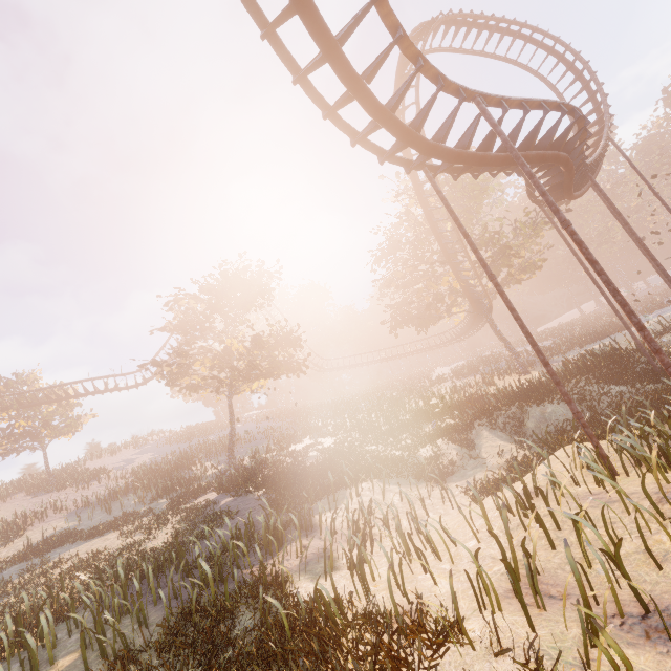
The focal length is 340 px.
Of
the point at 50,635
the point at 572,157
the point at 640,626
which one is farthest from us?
the point at 572,157

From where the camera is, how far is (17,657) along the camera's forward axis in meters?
8.43

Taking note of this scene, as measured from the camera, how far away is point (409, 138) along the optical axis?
26.1 feet

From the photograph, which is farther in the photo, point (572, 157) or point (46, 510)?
point (46, 510)

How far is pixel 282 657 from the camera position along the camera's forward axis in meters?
5.70

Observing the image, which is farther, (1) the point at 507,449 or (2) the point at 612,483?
(1) the point at 507,449

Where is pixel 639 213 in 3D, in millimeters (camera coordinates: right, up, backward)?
(54112, 21775, -59812)

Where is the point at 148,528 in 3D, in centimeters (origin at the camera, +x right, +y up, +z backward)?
(-962, -995, -1725)

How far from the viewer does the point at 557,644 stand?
3.81m

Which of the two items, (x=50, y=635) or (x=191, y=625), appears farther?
(x=50, y=635)

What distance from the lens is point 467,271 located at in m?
25.0

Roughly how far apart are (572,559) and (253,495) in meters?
16.4

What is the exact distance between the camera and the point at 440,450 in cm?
1445

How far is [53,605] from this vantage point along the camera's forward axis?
10.1 meters

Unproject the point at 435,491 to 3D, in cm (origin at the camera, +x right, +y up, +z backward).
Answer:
(374, -582, -1253)

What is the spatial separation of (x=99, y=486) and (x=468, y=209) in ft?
135

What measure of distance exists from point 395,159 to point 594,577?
9.96 meters

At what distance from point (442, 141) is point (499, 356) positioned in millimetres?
37598

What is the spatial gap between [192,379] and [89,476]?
66.7 ft

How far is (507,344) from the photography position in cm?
2883

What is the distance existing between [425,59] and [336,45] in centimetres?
225

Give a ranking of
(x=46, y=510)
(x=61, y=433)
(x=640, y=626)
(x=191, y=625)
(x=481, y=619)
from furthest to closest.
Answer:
(x=61, y=433) → (x=46, y=510) → (x=191, y=625) → (x=481, y=619) → (x=640, y=626)

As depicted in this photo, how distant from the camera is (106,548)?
1577cm
